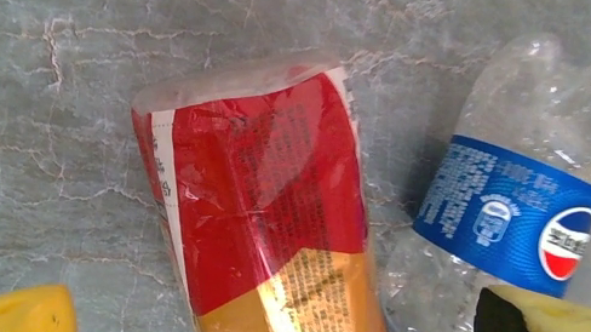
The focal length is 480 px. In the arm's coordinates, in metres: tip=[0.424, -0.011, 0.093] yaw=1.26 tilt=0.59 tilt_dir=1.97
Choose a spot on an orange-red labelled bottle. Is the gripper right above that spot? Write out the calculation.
Orange-red labelled bottle: pixel (271, 242)
Where the gripper would land: (225, 272)
Error right in the picture: about 0.010 m
Error up in the picture: about 0.007 m
Picture right, in the arm's axes = (cos(yaw), sin(yaw)) = (cos(1.26), sin(1.26)) = (0.306, 0.952)
Picture up, in the arm's axes = (-sin(yaw), cos(yaw)) = (-0.952, 0.306)
Move = error right * picture right + error up * picture up = 0.010 * (0.306, 0.952) + 0.007 * (-0.952, 0.306) = (-0.004, 0.012) m
New position = tip + move = (0.424, -0.011) + (-0.004, 0.012) = (0.420, 0.001) m
Length of the move = sqrt((-0.004)^2 + 0.012^2) = 0.013 m
Lined up (within 0.02 m)? 0.013 < 0.02, so yes
